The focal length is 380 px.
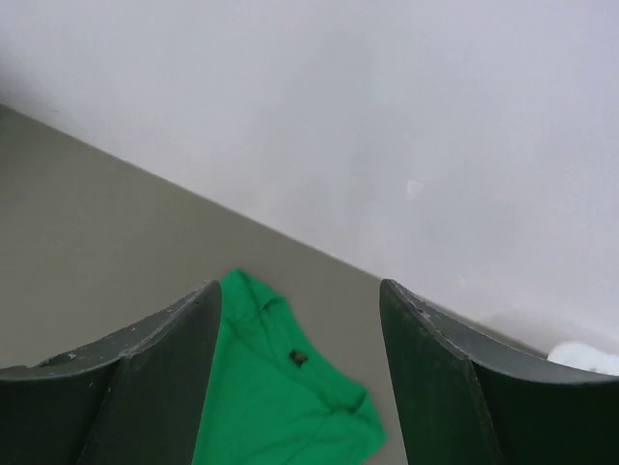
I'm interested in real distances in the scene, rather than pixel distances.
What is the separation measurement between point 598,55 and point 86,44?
41.2 cm

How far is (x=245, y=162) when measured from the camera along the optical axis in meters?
0.406

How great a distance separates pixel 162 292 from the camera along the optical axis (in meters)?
0.422

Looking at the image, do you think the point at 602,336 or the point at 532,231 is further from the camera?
the point at 602,336

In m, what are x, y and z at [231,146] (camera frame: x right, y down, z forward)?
(-0.081, -0.093, 0.395)

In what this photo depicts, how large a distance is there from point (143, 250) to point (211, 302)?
35.1 centimetres

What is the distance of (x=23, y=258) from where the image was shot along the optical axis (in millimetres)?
416

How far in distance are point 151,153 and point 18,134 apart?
193 mm

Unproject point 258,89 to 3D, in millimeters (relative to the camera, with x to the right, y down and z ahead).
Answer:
(-43, -124, 322)

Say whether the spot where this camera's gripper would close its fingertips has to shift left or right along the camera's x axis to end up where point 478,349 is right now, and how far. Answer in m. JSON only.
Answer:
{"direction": "right", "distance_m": 0.040}

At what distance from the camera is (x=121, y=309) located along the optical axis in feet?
1.330

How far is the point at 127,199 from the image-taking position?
0.472 metres

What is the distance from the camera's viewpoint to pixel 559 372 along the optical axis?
0.210 ft

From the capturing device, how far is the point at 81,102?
1.443 ft

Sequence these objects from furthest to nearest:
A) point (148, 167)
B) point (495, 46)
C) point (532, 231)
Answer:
point (148, 167)
point (532, 231)
point (495, 46)

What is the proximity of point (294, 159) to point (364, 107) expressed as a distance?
101 millimetres

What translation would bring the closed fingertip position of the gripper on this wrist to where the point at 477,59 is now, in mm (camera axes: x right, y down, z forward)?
(108, -130, 85)

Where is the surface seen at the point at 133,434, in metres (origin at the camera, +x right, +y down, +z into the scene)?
(-0.034, 0.038, 0.072)

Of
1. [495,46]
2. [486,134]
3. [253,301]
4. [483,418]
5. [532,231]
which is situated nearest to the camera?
[483,418]

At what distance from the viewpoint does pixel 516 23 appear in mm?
210

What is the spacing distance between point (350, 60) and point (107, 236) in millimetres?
344

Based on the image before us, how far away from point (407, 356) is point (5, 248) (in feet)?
1.577

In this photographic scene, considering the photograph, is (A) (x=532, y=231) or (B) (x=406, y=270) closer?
(A) (x=532, y=231)

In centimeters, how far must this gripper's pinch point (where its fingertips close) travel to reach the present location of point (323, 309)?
30.2

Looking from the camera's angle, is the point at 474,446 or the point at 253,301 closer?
the point at 474,446

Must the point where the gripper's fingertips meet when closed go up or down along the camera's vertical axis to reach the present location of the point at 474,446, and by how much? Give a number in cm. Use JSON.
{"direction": "down", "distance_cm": 1.8}

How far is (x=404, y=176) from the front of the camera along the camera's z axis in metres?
0.335
